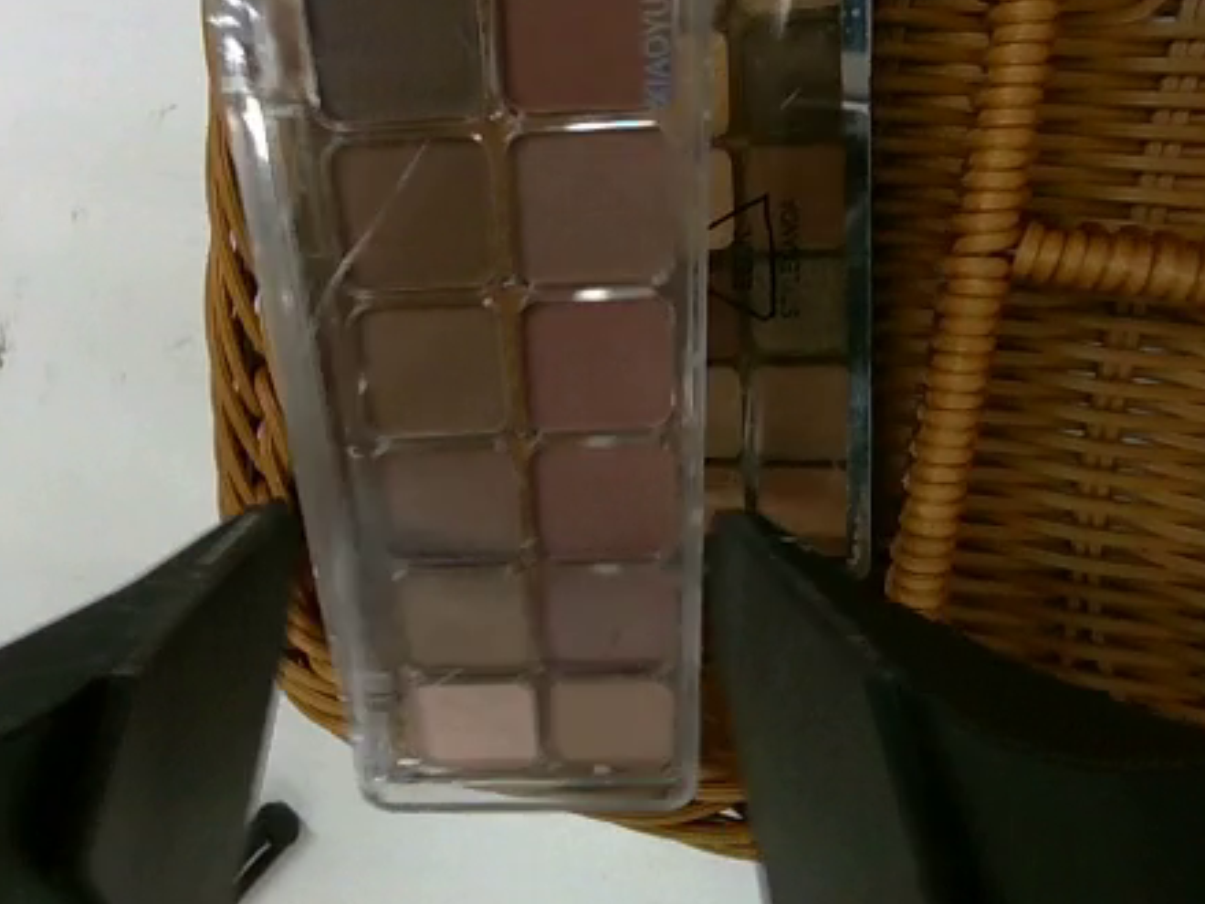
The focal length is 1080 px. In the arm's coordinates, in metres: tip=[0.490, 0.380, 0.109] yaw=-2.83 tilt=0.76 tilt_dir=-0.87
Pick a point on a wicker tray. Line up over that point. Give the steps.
Wicker tray: pixel (1165, 521)
Where the gripper would land: (505, 523)
Gap right in the picture ~ 0.099 m
Gap up in the picture ~ -0.015 m
Picture right, in the arm's axes = (cos(yaw), sin(yaw)) = (cos(-2.83), sin(-2.83)) = (-0.952, -0.307)
Picture up, in the arm's axes = (-sin(yaw), cos(yaw)) = (0.307, -0.952)
Move = gap right * picture right + gap up * picture up = 0.099 * (-0.952, -0.307) + (-0.015) * (0.307, -0.952) = (-0.099, -0.016) m
Target = tip + move = (0.490, 0.380) + (-0.099, -0.016) = (0.391, 0.364) m
Distance to move = sqrt((-0.099)**2 + (-0.016)**2) = 0.100 m
Already lined up (within 0.02 m)? 0.100 >= 0.02, so no
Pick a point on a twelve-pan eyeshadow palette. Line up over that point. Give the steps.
Twelve-pan eyeshadow palette: pixel (502, 357)
Where the gripper would land: (505, 523)
Gap right in the picture ~ 0.001 m
Gap up in the picture ~ 0.024 m
Picture right, in the arm's axes = (cos(yaw), sin(yaw)) = (cos(-2.83), sin(-2.83)) = (-0.952, -0.307)
Picture up, in the arm's axes = (-sin(yaw), cos(yaw)) = (0.307, -0.952)
Move = gap right * picture right + gap up * picture up = 0.001 * (-0.952, -0.307) + 0.024 * (0.307, -0.952) = (0.006, -0.023) m
Target = tip + move = (0.490, 0.380) + (0.006, -0.023) = (0.496, 0.357) m
Distance to move = sqrt(0.006**2 + (-0.023)**2) = 0.024 m
Already lined up (within 0.02 m)? 0.024 >= 0.02, so no
